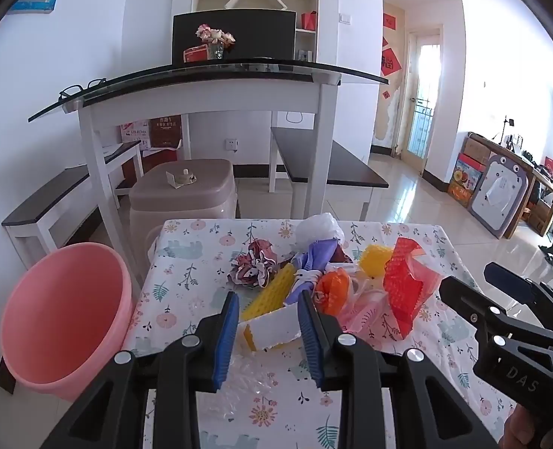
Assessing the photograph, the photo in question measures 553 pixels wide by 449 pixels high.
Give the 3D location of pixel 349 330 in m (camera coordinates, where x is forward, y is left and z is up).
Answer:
(0.181, -0.065, -0.093)

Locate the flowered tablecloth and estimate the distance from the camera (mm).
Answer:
(204,270), 284 mm

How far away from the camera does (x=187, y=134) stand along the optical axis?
1401 millimetres

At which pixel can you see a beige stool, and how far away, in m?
(185, 195), 0.498 m

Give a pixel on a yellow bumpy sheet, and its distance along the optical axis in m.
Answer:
[271, 291], 0.226 m

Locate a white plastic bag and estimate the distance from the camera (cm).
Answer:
(318, 227), 29.2 cm

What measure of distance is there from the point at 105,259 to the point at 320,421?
30.9cm

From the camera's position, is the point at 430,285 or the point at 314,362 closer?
the point at 314,362

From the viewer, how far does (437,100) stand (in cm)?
177.5

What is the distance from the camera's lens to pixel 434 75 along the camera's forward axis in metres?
1.93

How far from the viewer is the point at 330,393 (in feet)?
0.54

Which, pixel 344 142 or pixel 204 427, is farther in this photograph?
pixel 344 142

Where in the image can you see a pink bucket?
(61, 315)

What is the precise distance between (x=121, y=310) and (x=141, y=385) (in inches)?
6.36

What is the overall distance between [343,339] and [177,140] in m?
1.63

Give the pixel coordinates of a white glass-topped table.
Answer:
(204, 87)

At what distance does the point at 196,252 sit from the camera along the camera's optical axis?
0.31 meters

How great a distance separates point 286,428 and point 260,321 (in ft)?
0.33

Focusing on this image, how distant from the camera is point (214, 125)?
1.55 m

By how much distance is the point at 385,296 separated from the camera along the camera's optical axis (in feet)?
0.66

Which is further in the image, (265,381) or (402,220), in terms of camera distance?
(402,220)

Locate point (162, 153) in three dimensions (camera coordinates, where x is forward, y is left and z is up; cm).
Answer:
(143.8, 80.1, 51.7)

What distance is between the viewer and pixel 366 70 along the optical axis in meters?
1.39
